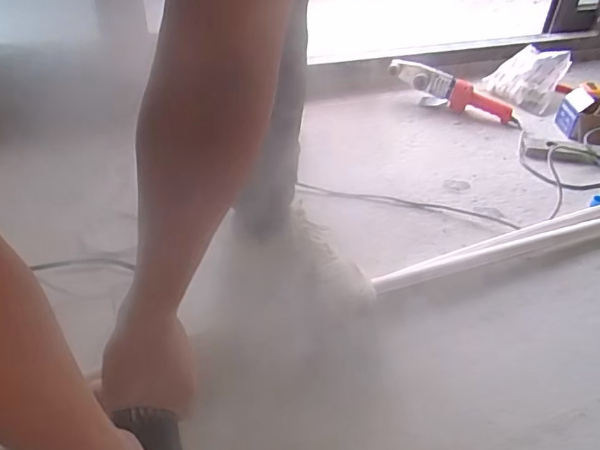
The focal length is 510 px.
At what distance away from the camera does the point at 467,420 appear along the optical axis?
64.5cm

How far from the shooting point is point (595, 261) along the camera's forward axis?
0.905m

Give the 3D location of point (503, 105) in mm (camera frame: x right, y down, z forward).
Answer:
(557, -324, 1369)

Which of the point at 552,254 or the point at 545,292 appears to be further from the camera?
the point at 552,254

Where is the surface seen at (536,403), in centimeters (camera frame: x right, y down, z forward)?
(32.4, 24.4, 67.4)

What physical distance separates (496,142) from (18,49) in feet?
3.492

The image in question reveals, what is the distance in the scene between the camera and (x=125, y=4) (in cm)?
111.5

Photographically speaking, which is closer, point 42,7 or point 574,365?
point 574,365

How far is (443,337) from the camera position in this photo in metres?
0.709

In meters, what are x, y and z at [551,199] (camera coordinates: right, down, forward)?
(0.520, -0.052, 1.026)

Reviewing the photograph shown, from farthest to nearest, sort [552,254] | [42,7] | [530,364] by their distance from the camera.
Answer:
1. [42,7]
2. [552,254]
3. [530,364]

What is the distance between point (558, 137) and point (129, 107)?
3.385ft

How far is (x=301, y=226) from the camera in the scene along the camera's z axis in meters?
0.769

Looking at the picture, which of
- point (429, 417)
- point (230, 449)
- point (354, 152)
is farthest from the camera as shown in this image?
point (354, 152)

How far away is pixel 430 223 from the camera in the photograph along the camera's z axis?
3.162 feet

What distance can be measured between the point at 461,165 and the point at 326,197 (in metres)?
0.351

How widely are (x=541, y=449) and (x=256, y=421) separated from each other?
1.200 ft

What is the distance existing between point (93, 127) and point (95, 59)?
5.50 inches

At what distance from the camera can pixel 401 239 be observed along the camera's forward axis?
924mm

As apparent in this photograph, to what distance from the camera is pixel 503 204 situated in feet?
3.385

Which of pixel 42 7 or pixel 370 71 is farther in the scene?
pixel 370 71

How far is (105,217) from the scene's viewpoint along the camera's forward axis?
43.89 inches

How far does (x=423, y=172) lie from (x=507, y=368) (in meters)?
0.501
